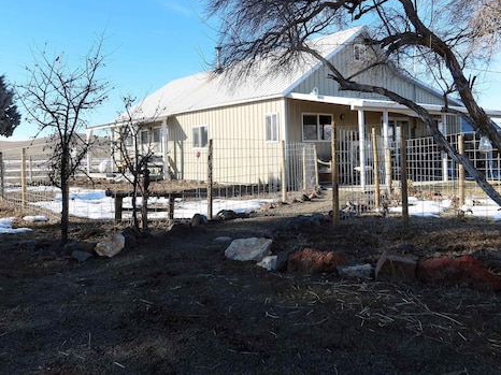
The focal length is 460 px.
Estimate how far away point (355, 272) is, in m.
4.391
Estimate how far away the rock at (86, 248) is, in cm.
595.1
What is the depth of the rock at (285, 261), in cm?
480.1
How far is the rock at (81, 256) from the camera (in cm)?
580.9
